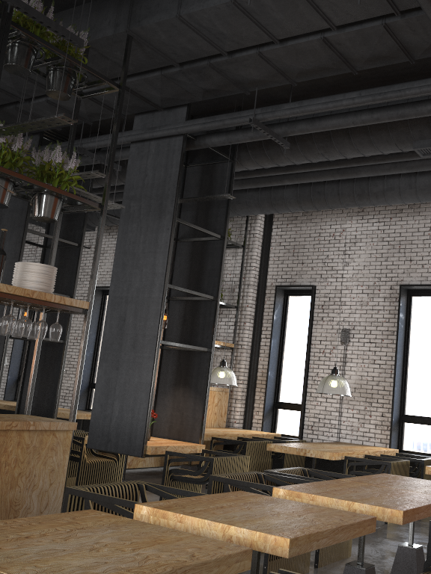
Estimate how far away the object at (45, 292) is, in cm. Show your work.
Opposite edges: (24, 288), (53, 288)
True span ≈ 24.7 cm
Span in pixels = 53 − 24 = 29 px
Focal length ≈ 660 px
Depth = focal length × true span / span in pixels = 660 × 24.7 / 29 = 562.1 cm
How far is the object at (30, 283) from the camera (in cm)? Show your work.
Opposite edges: (11, 283), (54, 284)
True span ≈ 36.0 cm
Span in pixels = √((54 − 11)² + (284 − 283)²) = 43 px
Depth = focal length × true span / span in pixels = 660 × 36.0 / 43 = 552.6 cm
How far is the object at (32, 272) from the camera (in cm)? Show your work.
Opposite edges: (13, 271), (57, 271)
True span ≈ 35.9 cm
Span in pixels = 57 − 13 = 44 px
Depth = focal length × true span / span in pixels = 660 × 35.9 / 44 = 538.5 cm
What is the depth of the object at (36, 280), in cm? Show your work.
Opposite edges: (11, 280), (54, 282)
True span ≈ 35.6 cm
Span in pixels = √((54 − 11)² + (282 − 280)²) = 43 px
Depth = focal length × true span / span in pixels = 660 × 35.6 / 43 = 546.4 cm
